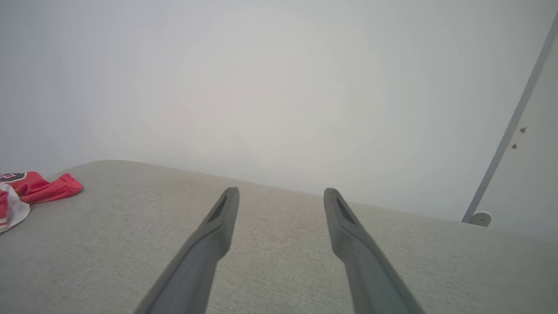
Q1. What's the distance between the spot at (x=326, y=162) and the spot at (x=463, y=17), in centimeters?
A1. 36.8 centimeters

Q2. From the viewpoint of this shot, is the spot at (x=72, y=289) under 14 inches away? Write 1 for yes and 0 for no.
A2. 1

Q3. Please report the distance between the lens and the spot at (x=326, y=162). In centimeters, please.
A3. 52.6 centimeters

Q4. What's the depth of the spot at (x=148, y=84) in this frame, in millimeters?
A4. 568 millimeters

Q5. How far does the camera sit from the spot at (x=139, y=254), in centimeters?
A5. 26.4 centimeters

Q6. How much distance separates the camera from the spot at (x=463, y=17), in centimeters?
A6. 35.1 centimeters

